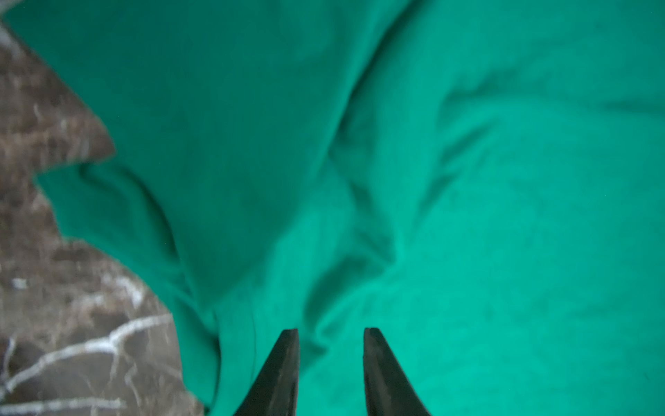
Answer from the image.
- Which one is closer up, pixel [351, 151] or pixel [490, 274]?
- Depth-wise, of pixel [351, 151] and pixel [490, 274], the nearer is pixel [351, 151].
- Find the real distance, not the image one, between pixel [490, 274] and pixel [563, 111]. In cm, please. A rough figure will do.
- The segment joining pixel [490, 274] and pixel [563, 111] has a length of 11 centimeters.
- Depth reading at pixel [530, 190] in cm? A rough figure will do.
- The camera is separated from pixel [530, 190] by 15 centimeters.
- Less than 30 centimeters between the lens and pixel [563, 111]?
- yes
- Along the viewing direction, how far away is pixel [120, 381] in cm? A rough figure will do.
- Relative to the camera, pixel [120, 381] sits at a depth of 16 centimeters.
